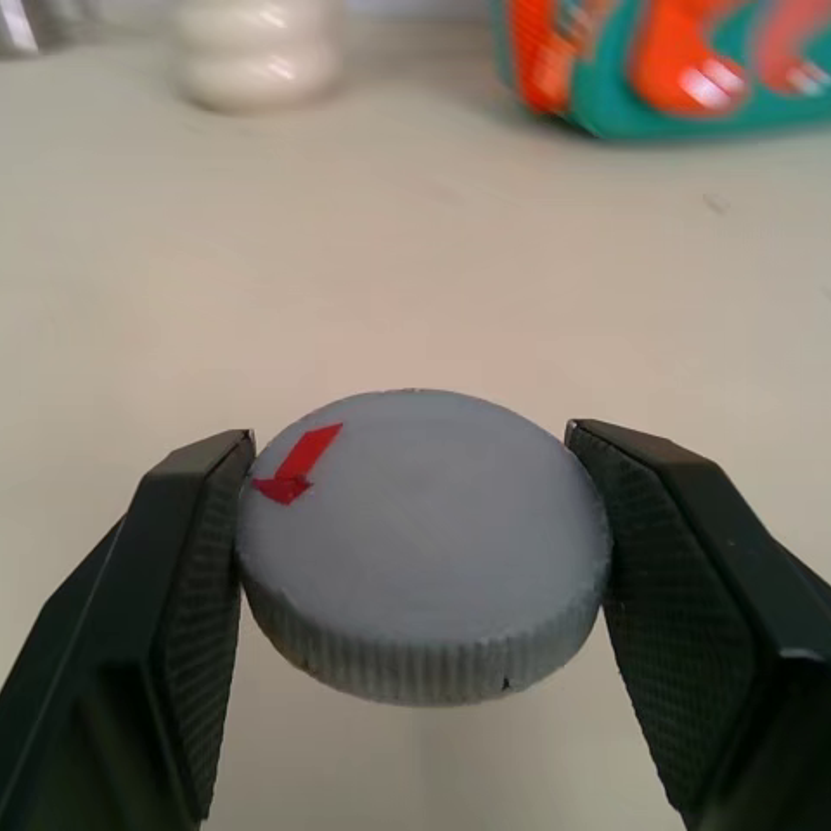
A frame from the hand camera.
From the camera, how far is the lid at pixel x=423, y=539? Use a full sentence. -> In camera coordinates, the lid at pixel x=423, y=539 has a depth of 7.8 cm.
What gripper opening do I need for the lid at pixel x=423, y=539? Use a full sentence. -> The estimated width of the lid at pixel x=423, y=539 is 4.3 cm.
